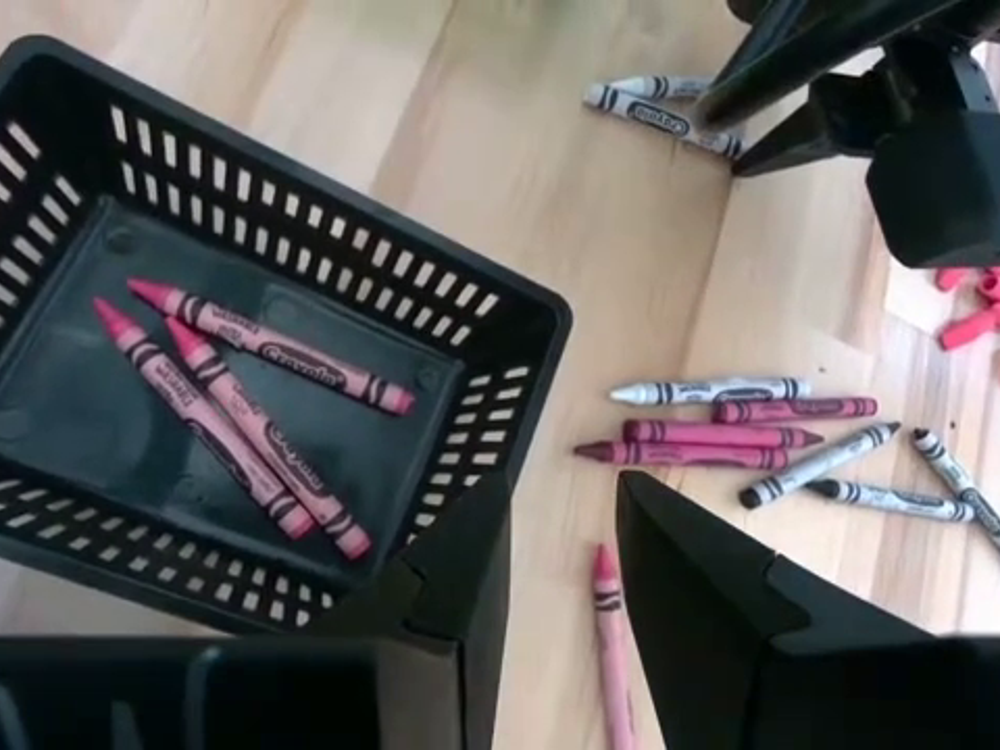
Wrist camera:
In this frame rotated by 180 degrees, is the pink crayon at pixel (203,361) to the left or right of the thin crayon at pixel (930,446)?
right
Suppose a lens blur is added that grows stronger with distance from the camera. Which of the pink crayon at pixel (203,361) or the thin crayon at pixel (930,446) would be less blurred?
the pink crayon
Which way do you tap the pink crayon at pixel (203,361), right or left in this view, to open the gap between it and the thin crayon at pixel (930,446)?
left
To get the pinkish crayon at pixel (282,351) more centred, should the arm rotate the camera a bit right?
no
